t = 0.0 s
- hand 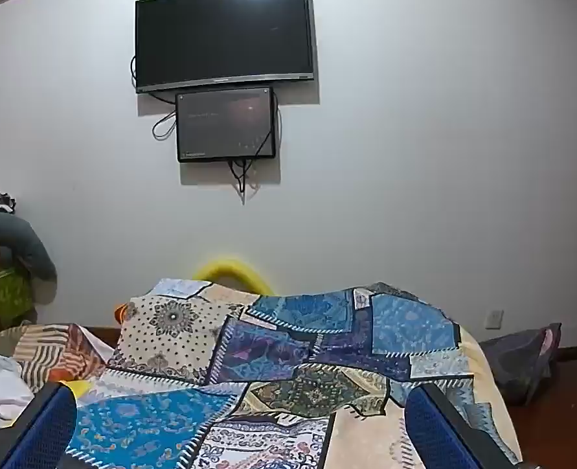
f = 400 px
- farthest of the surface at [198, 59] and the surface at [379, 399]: surface at [198, 59]
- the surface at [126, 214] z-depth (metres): 1.68
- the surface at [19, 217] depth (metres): 1.54
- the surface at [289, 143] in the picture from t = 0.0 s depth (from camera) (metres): 1.61
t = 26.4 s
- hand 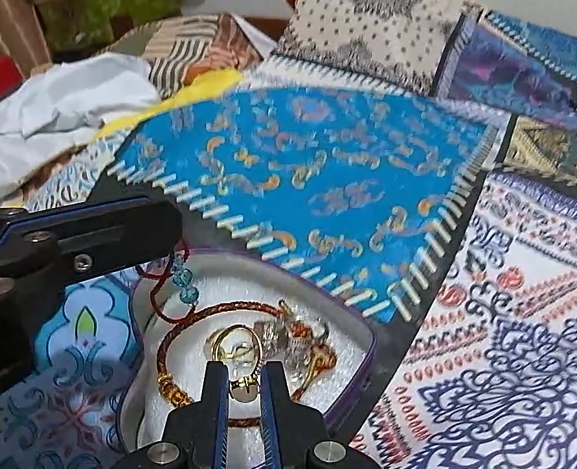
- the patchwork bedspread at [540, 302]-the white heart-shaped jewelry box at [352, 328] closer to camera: white heart-shaped jewelry box
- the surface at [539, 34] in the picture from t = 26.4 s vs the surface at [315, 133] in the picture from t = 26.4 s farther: surface at [539, 34] in the picture from t = 26.4 s
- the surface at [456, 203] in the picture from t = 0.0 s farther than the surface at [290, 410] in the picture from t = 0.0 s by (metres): 1.06
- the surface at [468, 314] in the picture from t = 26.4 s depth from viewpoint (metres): 0.18
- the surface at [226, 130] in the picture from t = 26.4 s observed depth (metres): 0.26
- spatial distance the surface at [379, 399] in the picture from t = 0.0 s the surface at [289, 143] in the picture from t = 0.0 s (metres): 1.22
